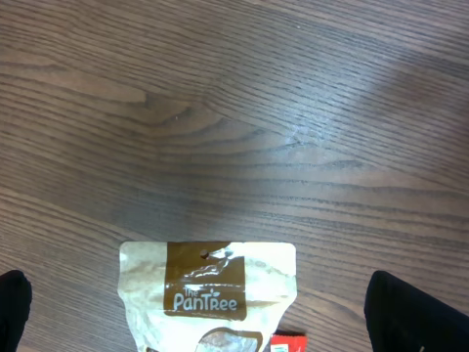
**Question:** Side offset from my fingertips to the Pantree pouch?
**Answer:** right: 0.013 m

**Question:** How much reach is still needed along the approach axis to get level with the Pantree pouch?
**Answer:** 0.130 m

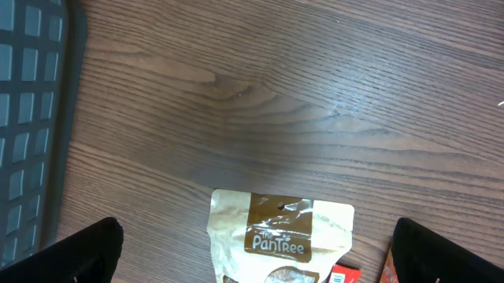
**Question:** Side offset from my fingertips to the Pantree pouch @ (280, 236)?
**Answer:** right: 0.030 m

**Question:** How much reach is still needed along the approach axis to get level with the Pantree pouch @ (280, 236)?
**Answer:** 0.129 m

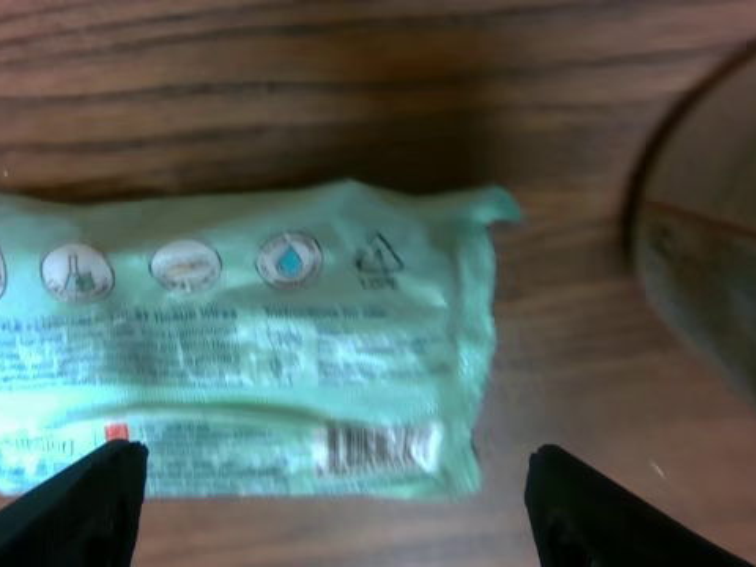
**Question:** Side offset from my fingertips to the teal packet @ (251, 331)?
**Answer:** left: 0.017 m

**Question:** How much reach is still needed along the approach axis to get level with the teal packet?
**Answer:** 0.017 m

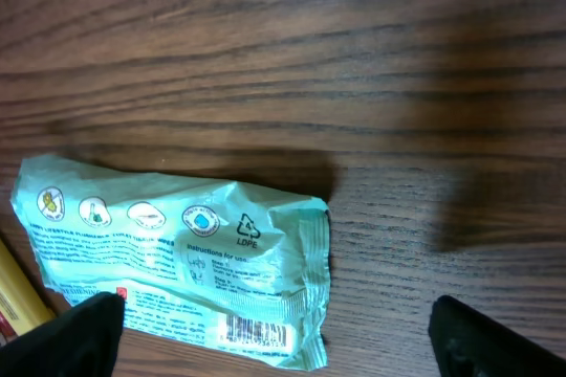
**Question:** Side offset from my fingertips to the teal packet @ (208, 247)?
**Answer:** left: 0.024 m

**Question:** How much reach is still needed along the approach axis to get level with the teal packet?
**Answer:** 0.024 m

